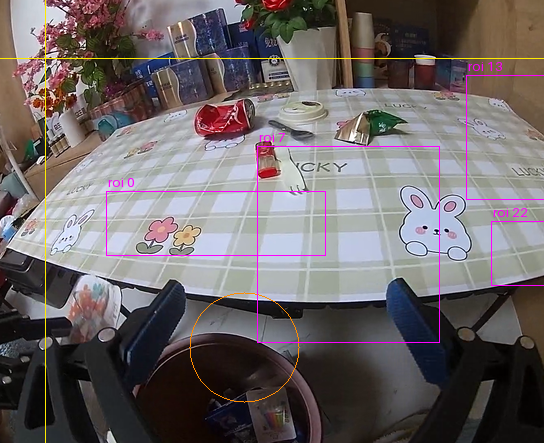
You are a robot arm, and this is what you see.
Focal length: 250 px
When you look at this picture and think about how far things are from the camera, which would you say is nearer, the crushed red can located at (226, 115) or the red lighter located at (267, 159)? The red lighter.
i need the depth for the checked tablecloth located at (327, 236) Around 21.1 centimeters.
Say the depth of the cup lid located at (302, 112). Around 39.8 centimeters.
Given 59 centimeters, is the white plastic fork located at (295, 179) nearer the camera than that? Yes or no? Yes.
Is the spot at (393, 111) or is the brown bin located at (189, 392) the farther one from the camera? The spot at (393, 111).
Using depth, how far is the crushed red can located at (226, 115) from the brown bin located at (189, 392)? Around 48.2 centimeters.
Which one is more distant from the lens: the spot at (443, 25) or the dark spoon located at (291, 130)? The spot at (443, 25).
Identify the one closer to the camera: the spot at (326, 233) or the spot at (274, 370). The spot at (326, 233).
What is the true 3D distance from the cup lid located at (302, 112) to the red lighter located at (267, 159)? Around 15.0 centimeters.
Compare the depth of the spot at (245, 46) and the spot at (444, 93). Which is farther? The spot at (245, 46).
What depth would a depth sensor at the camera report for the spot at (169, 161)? Around 39.2 centimeters.
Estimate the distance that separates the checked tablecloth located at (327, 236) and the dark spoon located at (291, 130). Around 22.9 centimeters.
